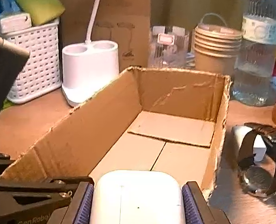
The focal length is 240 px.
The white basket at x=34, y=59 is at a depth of 13.5 inches.
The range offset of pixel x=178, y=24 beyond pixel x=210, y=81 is 8.2 inches.
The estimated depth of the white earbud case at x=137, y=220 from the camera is 3.7 inches.
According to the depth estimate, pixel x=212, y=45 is 12.7 inches from the camera.
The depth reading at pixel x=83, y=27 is 15.5 inches.
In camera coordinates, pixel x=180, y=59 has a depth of 13.9 inches.
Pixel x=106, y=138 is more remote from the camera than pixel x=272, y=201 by 2.4 inches.
